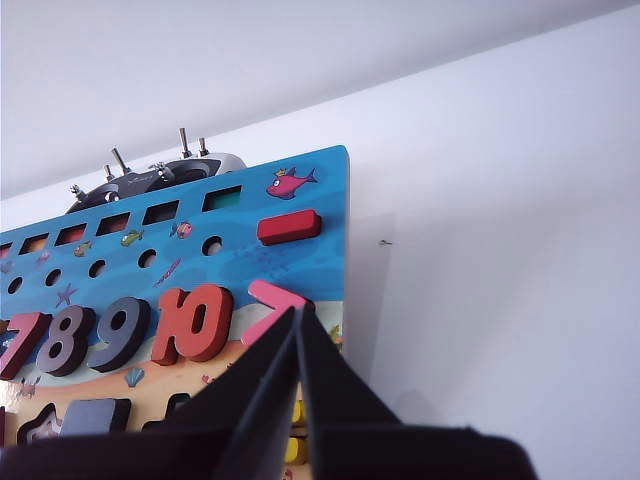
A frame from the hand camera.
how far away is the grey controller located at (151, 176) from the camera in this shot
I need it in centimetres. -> 34.7 centimetres
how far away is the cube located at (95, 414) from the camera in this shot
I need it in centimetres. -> 20.4 centimetres
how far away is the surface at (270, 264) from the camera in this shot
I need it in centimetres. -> 22.0 centimetres
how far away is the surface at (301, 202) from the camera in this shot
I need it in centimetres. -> 23.3 centimetres
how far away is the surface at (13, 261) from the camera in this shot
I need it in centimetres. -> 30.9 centimetres
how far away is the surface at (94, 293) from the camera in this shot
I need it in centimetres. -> 25.8 centimetres
